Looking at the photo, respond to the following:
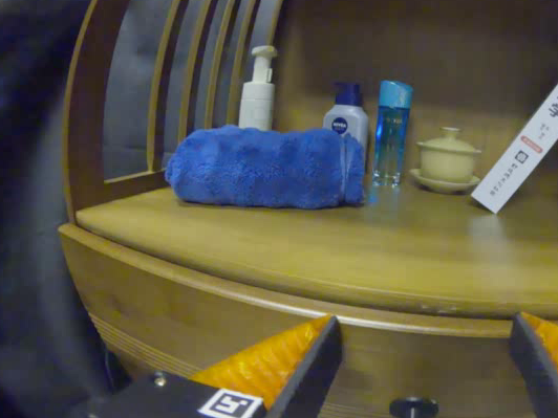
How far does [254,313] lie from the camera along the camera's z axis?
0.171m

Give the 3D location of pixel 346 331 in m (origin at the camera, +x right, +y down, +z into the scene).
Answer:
(0.027, 0.065, 0.150)

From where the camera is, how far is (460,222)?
0.258 metres

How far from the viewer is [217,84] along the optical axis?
0.396m

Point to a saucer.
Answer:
(447, 185)

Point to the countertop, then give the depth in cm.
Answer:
(423, 250), 20.6 cm

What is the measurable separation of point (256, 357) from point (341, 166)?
0.672 ft

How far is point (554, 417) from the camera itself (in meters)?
0.058

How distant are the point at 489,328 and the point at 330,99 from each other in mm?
429

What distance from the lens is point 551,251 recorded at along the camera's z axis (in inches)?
7.27

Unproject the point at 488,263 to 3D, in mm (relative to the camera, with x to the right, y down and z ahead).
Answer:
(125, 41, 180)

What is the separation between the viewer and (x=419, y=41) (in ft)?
1.315

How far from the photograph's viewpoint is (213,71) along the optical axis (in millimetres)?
381

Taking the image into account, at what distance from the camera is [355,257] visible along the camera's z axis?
20.1cm

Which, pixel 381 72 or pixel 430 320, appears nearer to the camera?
pixel 430 320

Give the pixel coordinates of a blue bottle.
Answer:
[390, 130]

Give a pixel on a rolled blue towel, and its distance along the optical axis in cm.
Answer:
(265, 167), 27.4 cm

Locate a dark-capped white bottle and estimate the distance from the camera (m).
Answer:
(346, 114), 0.417 m

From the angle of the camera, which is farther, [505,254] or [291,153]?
[291,153]

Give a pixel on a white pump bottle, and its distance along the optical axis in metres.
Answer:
[259,93], 0.427 metres

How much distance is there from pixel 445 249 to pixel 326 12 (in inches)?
17.55

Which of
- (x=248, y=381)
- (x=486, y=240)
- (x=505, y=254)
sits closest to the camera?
(x=248, y=381)

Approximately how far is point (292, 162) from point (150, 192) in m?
0.155
